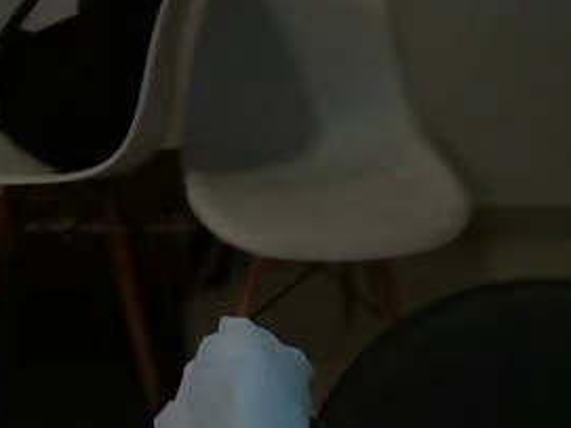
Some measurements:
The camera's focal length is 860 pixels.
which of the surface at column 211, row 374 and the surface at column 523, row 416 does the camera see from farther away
the surface at column 523, row 416
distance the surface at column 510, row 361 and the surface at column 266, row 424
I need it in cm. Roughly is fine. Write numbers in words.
forty centimetres
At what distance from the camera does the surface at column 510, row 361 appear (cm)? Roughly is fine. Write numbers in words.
forty-six centimetres
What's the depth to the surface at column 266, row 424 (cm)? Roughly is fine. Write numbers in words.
eight centimetres
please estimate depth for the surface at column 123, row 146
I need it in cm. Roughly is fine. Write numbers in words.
one hundred fourteen centimetres
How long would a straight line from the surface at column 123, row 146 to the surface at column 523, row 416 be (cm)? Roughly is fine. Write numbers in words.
eighty centimetres
